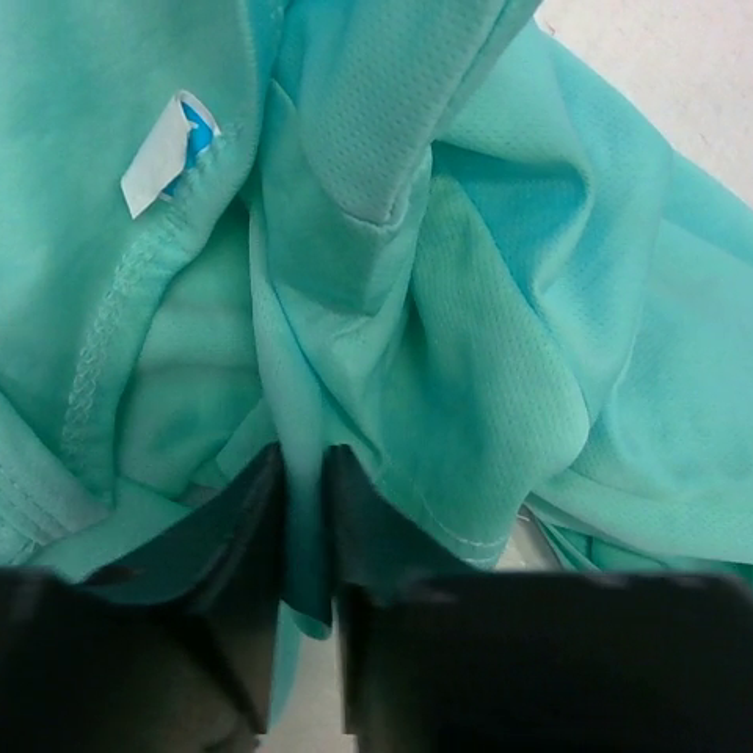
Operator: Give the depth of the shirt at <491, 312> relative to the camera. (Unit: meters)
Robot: 0.13 m
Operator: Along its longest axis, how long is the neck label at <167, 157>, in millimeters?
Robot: 27 mm
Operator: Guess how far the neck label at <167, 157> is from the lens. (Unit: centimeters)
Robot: 13 cm
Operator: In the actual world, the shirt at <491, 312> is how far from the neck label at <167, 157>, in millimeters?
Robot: 75 mm
